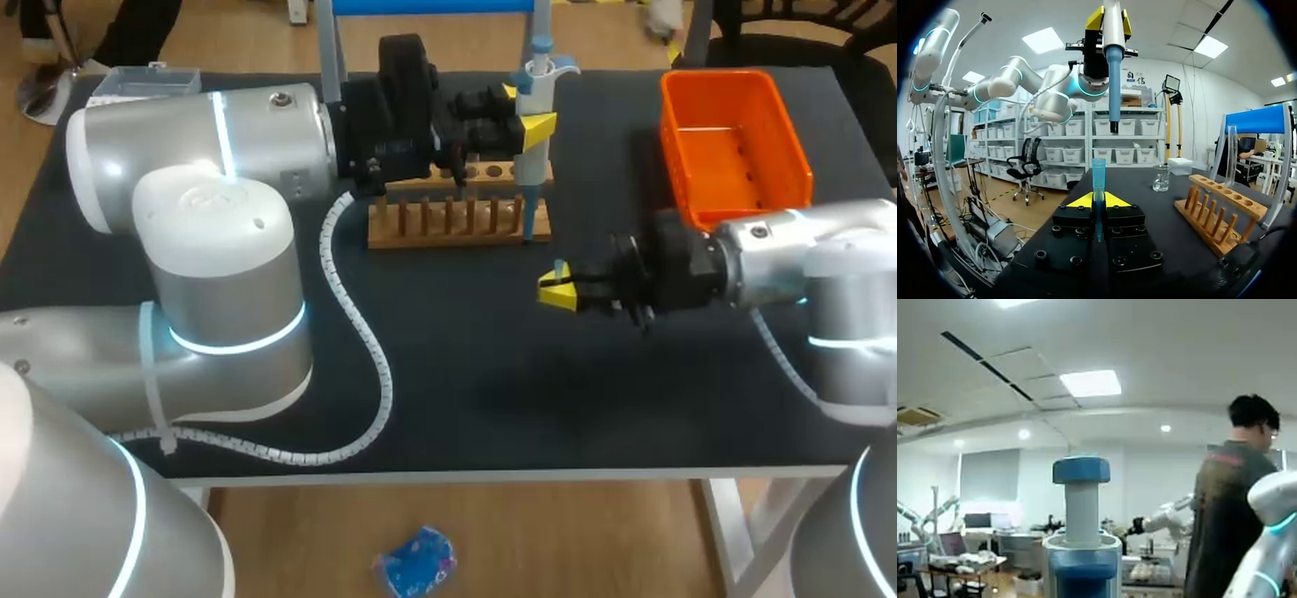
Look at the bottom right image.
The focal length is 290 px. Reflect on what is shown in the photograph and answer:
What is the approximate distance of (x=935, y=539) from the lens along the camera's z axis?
2.512m

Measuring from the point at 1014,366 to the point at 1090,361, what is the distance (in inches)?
30.25

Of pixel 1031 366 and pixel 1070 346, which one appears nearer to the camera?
pixel 1070 346

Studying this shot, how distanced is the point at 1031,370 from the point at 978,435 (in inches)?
86.21

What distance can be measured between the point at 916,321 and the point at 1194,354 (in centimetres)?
238.8

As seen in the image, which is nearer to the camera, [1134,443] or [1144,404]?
[1144,404]

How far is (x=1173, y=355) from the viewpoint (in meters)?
2.597

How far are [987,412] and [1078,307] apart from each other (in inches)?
98.52

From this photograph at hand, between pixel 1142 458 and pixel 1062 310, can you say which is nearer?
pixel 1062 310

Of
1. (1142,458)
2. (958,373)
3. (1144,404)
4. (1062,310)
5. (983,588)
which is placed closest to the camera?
(1062,310)

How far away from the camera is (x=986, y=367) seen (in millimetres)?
2731

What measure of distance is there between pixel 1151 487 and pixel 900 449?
479.5 centimetres

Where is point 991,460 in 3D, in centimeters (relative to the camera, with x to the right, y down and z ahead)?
(-216.6, 17.9, 565.6)

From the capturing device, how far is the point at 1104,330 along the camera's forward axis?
7.457ft

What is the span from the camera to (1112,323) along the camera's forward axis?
86.02 inches

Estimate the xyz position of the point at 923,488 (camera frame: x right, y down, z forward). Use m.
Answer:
(-3.502, 0.618, 4.989)

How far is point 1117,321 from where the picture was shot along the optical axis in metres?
2.143

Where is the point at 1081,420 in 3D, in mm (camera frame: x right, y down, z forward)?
(-220, -419, 4195)

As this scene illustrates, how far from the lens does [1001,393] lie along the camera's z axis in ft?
11.096

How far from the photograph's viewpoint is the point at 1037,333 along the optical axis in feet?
7.479

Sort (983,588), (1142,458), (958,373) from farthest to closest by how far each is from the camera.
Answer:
(1142,458) → (958,373) → (983,588)

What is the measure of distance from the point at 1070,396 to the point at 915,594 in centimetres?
289.5

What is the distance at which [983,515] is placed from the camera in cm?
531.3
